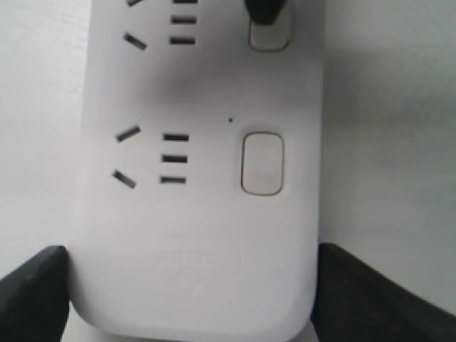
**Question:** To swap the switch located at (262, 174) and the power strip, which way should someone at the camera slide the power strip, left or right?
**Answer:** right

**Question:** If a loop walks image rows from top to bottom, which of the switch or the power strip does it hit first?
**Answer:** the switch

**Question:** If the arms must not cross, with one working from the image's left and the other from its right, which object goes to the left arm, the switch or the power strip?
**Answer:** the power strip

